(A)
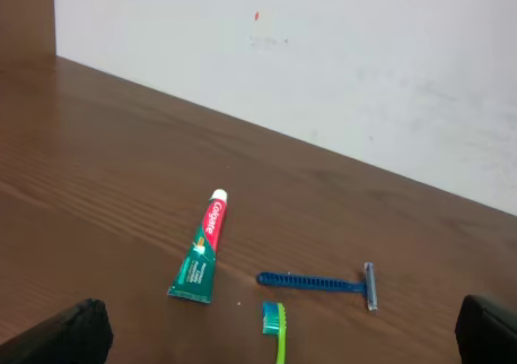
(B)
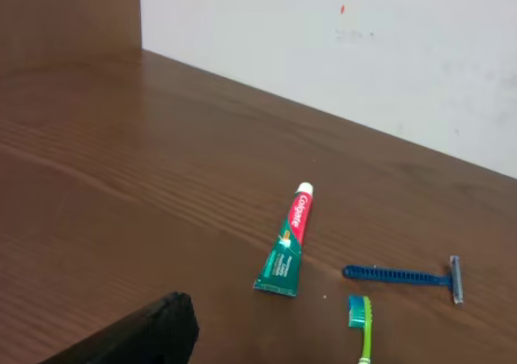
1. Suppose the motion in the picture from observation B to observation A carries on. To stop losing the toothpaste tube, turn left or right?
Left
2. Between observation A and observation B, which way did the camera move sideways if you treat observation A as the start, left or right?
Left
